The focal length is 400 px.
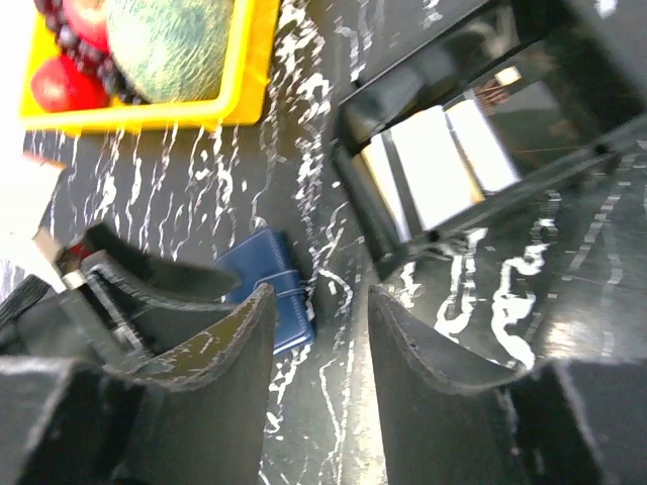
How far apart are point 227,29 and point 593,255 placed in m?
0.325

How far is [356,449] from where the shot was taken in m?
0.310

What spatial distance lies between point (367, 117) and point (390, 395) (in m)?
0.231

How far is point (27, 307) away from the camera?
233 mm

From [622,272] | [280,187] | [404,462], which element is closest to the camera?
[404,462]

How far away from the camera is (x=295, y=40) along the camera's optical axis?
1.237 ft

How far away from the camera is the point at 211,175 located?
1.357 ft

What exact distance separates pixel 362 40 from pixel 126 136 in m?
0.319

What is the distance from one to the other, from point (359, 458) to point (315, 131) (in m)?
0.276

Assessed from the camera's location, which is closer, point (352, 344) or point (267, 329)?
point (267, 329)

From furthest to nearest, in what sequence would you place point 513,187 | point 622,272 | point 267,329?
point 622,272
point 513,187
point 267,329

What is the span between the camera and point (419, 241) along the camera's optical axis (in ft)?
0.731

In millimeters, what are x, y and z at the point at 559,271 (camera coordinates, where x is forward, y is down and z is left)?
(257, 16, -152)

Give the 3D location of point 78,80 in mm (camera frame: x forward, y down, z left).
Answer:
(462, -197, 294)

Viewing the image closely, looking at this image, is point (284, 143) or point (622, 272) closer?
point (622, 272)

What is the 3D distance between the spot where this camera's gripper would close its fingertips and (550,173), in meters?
0.136

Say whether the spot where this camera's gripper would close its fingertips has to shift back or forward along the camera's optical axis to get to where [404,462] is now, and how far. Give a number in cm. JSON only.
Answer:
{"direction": "back", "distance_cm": 7.0}

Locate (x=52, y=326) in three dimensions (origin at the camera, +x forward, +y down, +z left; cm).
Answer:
(22.6, 4.6, 15.9)

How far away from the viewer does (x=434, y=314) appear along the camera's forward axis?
0.958 feet

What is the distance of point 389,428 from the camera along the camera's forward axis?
0.098 meters

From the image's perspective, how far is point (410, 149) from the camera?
0.946ft

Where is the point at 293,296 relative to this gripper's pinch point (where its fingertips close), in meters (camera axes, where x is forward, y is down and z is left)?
(0.182, 0.022, 0.026)

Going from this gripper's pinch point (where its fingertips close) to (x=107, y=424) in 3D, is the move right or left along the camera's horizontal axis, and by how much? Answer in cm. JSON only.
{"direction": "left", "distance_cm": 2.0}

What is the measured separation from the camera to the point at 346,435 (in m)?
0.315

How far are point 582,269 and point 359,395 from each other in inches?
7.23

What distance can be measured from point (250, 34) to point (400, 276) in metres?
0.248

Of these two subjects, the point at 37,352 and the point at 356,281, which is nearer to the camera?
the point at 37,352
